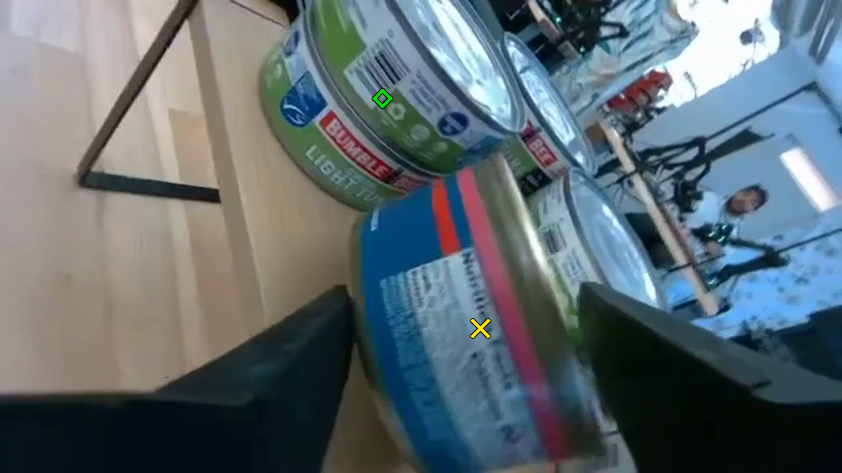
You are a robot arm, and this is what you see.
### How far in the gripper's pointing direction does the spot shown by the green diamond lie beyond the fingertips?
approx. 4.4cm

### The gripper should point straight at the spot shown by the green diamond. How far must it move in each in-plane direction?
2.2cm to the left and 4.9cm up

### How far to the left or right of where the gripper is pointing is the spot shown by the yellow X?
0.3cm to the right

